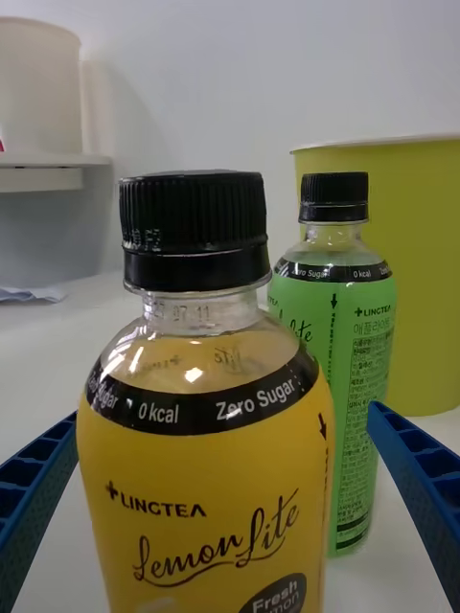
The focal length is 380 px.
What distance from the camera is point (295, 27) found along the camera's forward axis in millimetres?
494

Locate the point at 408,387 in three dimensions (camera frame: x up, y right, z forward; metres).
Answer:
(-0.070, 0.157, 0.326)

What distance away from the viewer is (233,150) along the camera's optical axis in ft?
2.03

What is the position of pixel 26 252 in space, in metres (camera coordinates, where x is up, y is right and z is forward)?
(0.148, -0.543, 1.001)

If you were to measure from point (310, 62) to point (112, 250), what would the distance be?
0.59m

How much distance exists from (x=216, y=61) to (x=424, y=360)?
0.55 metres

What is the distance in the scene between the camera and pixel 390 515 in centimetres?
23.8

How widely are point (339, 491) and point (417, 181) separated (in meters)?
0.21

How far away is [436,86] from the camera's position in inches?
16.02

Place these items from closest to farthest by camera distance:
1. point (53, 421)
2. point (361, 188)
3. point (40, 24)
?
point (361, 188) → point (53, 421) → point (40, 24)

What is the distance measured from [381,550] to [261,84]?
581 mm

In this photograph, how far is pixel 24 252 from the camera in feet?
3.29

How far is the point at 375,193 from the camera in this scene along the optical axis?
0.900 ft

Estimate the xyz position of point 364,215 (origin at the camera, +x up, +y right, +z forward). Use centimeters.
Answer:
(4.2, 6.2, 17.0)

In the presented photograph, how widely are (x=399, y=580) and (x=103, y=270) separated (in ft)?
2.83

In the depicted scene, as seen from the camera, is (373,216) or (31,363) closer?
(373,216)

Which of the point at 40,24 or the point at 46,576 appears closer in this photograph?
the point at 46,576

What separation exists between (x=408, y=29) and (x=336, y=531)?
492 millimetres

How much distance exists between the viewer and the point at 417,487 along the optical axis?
104 mm

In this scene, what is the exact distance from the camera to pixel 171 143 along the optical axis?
2.305ft

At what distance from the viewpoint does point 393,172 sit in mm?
264

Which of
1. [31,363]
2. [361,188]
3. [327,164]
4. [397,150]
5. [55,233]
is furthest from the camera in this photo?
[55,233]

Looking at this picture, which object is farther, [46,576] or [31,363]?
[31,363]
